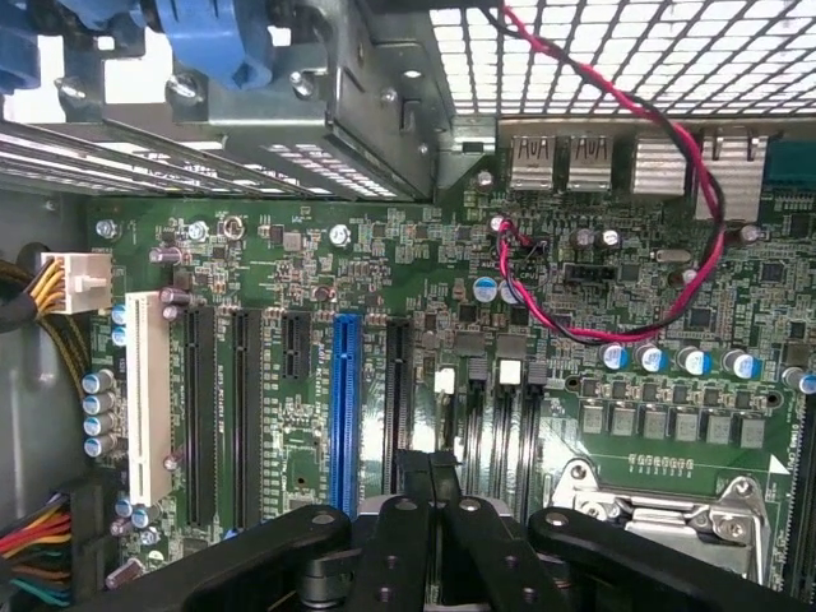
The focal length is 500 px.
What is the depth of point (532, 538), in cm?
9.8
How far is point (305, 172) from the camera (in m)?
0.126
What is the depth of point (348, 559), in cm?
9.5
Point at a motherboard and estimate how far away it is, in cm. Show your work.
Position in the image: (344, 334)
Edges: (92, 356), (782, 379)
Size in the image = √((782 − 92)² + (379 − 356)²) = 690 px
Actual size ≈ 26.9 cm
Distance = focal length × actual size ÷ size in the image = 500 × 26.9 ÷ 690 = 19.5 cm
